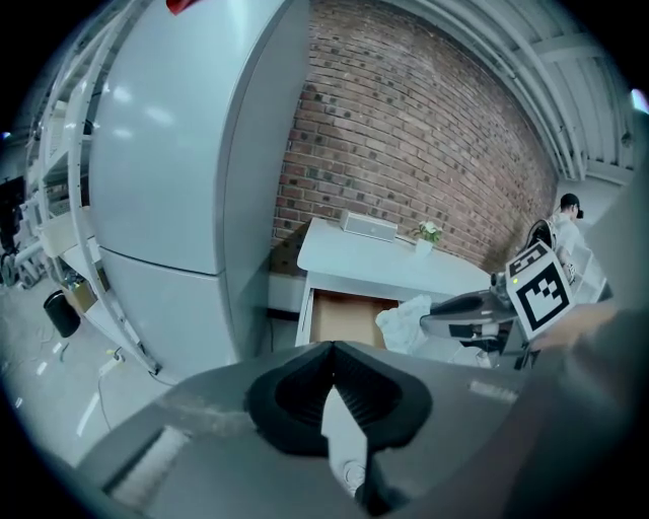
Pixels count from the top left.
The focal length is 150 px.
[request] Does this frame include the drawer?
[reply] yep
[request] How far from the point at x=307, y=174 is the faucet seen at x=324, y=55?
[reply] no faucet visible
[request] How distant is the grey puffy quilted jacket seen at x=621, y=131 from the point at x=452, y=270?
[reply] not in the image
